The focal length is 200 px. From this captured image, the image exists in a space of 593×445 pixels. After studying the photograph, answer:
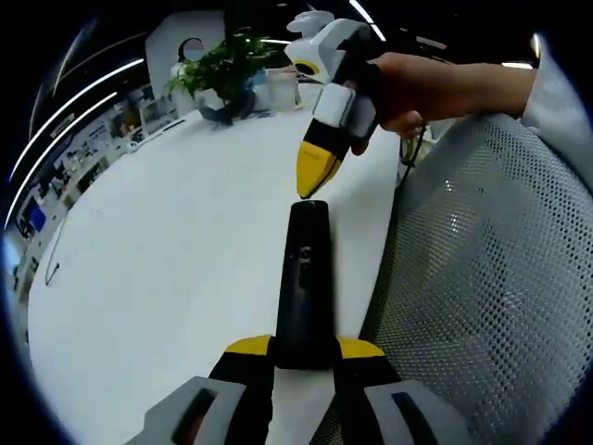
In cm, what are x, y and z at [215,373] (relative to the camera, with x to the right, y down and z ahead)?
(-3.8, 5.6, 6.1)

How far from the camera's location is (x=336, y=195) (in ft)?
0.723

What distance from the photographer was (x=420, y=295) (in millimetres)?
125

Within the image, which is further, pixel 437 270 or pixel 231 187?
pixel 231 187

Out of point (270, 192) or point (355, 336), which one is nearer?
point (355, 336)

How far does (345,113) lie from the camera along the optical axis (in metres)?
0.114

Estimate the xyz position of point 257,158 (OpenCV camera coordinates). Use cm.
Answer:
(-8.1, -13.1, 29.3)

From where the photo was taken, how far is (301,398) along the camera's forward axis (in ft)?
0.314

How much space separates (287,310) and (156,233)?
0.685ft

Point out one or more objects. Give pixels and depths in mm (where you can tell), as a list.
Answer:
- remote control (304, 283): 119 mm
- mesh chair (483, 278)
- white table (166, 250): 180 mm

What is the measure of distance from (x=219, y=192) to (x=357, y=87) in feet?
0.683

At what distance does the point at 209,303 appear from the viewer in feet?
0.467

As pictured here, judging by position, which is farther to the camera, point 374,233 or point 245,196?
point 245,196

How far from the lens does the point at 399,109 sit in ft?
0.392

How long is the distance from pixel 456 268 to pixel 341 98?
0.455ft

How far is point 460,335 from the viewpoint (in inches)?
3.03

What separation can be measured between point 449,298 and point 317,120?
157 millimetres

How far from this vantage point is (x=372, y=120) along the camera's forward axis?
123 mm
